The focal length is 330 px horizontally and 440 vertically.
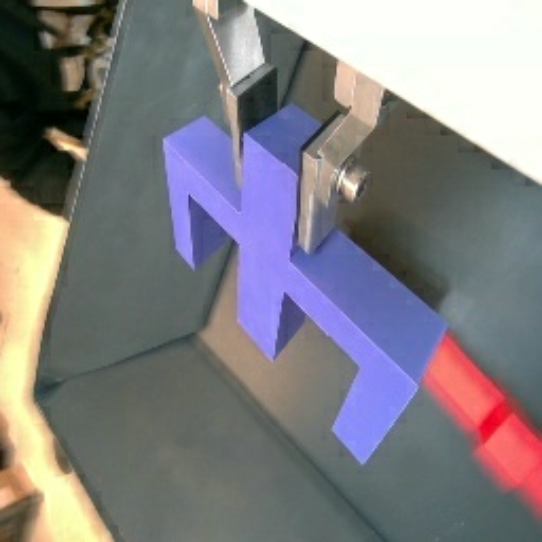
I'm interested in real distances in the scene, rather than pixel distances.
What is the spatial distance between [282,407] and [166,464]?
164 mm

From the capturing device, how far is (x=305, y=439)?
43.7 cm

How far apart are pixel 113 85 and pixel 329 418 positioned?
16.22 inches

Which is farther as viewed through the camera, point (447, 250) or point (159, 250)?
point (159, 250)

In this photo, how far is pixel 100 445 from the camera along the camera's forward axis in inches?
17.34

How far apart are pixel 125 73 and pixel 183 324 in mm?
268

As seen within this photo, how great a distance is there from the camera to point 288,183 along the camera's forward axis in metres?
0.13

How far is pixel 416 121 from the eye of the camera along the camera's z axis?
378 mm

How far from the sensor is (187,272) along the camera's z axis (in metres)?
0.48

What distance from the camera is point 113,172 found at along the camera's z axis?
425mm

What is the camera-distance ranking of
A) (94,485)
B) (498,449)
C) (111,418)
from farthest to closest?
(111,418) > (94,485) > (498,449)

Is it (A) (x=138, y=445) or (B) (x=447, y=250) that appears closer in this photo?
(B) (x=447, y=250)

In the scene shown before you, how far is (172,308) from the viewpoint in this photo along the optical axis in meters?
0.49

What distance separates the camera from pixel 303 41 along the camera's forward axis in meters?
0.44

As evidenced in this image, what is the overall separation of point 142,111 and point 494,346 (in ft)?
1.49

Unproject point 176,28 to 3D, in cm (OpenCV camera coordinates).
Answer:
(-10.8, -22.2, 40.1)

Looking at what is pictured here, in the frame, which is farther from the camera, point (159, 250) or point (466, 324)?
point (159, 250)

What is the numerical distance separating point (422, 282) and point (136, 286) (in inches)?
14.73

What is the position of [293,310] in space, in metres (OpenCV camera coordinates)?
(0.015, 0.016, 0.177)

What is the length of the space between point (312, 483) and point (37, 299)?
1.47 metres

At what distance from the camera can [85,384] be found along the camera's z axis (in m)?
0.48

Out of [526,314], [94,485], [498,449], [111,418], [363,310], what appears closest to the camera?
[363,310]

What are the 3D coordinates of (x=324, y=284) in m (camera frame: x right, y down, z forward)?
(0.026, 0.005, 0.141)
